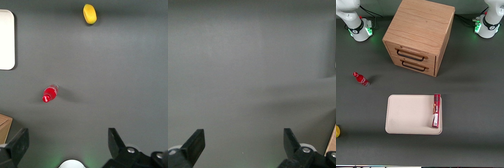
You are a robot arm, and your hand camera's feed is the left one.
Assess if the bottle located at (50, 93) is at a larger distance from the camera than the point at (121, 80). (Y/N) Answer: N
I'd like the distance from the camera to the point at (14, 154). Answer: 106 millimeters
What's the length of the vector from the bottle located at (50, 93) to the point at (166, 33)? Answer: 601 millimeters
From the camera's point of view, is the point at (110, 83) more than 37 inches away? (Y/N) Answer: N
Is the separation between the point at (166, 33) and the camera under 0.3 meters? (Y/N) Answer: N
